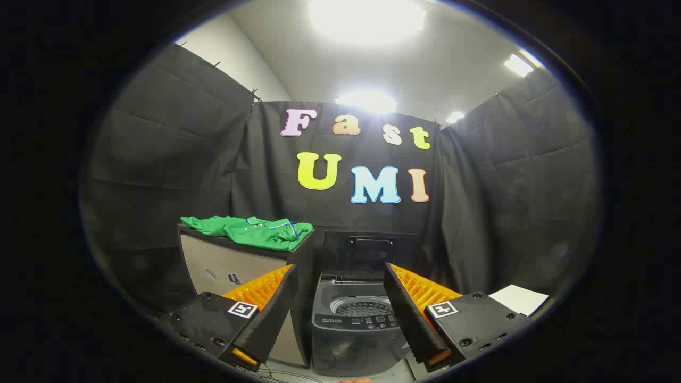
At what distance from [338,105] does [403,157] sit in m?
0.764

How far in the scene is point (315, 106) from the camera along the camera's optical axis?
1258 mm

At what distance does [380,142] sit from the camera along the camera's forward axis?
1.289 m

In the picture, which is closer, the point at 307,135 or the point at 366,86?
the point at 307,135

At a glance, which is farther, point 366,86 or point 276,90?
point 366,86

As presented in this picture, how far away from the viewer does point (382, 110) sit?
1381 millimetres

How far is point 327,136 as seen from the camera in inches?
49.12

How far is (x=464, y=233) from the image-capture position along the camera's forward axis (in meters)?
0.957

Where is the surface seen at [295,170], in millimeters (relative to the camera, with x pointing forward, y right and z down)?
(1150, -351, -190)

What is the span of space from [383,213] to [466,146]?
0.980 meters

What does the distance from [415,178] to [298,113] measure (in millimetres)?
1124

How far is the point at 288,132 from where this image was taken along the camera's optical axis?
1168 millimetres

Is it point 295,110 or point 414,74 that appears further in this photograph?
point 414,74

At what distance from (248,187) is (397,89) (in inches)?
99.14

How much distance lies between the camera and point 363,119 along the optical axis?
51.91 inches

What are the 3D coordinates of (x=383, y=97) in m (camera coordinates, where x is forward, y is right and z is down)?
(2.304, 0.626, -1.815)

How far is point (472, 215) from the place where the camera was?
97.5 centimetres
